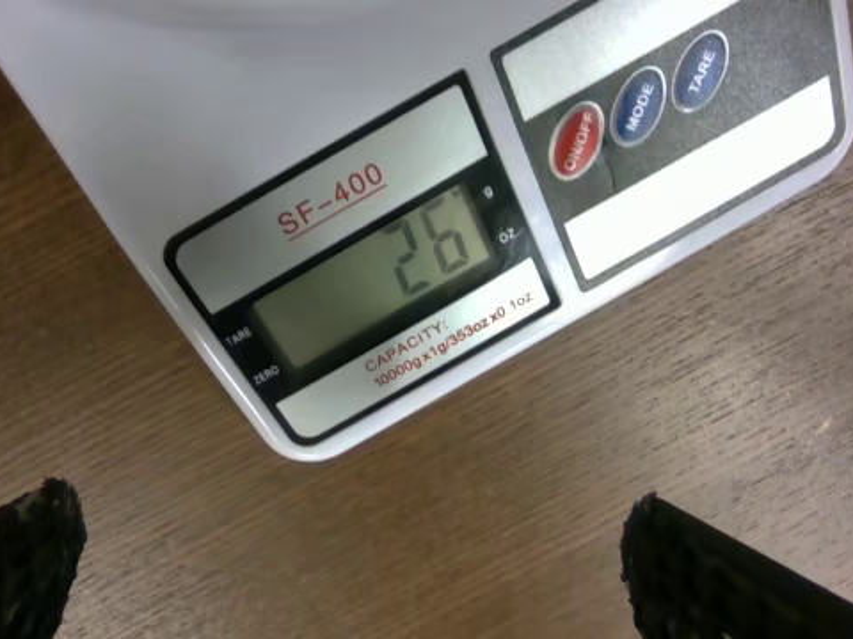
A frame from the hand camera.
Prompt: The display near (x=423, y=251) — how far ahead of the fingertips along the approach axis? I need it in meters.
Response: 0.044m

Prompt: Along the gripper's pointing direction, would the scale near (x=391, y=178) lie beyond a 0.09m advance?
Response: No

Prompt: How much lateral travel brings the tool tip in line with the scale near (x=391, y=178)? I need it in meters.
Response: Right: 0.006m

Prompt: Identify whether the display near (x=423, y=251) is left or right of the gripper in the image.
Response: Right

